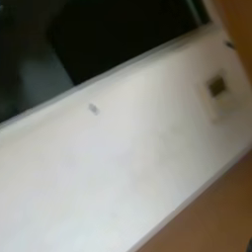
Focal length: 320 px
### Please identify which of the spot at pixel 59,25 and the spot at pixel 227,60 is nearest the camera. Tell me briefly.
The spot at pixel 59,25 is closer to the camera.

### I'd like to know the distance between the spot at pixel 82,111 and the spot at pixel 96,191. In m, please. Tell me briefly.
Somewhere around 0.182 m.

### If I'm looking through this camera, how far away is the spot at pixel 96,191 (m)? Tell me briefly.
I'd say 0.712 m.

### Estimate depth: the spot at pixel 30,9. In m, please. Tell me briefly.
It's 0.720 m away.

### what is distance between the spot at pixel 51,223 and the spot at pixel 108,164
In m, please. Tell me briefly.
The distance is about 0.185 m.

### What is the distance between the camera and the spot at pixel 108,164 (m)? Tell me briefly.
Approximately 0.740 m.

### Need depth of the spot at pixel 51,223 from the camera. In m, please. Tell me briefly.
About 0.643 m from the camera.

